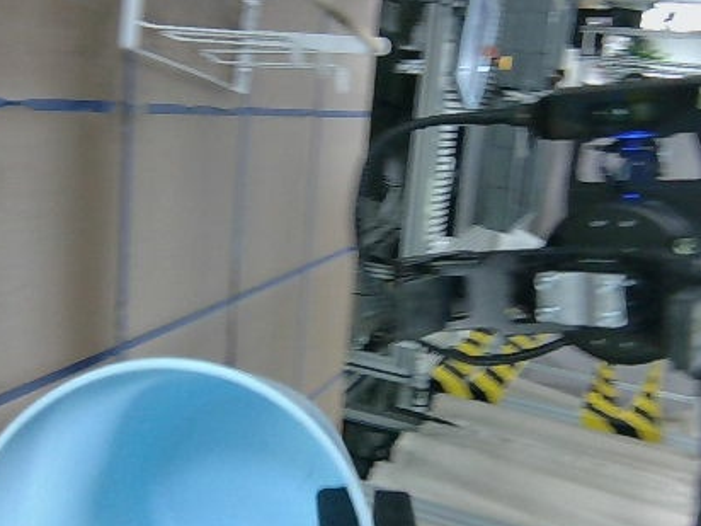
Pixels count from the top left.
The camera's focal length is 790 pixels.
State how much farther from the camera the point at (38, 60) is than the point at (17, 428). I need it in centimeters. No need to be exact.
45
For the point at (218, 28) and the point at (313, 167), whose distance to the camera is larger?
point at (313, 167)
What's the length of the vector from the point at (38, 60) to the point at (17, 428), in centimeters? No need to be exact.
52
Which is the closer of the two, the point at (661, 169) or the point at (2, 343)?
point at (661, 169)
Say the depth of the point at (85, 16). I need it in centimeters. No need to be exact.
65
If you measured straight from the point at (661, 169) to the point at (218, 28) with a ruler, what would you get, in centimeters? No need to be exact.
63
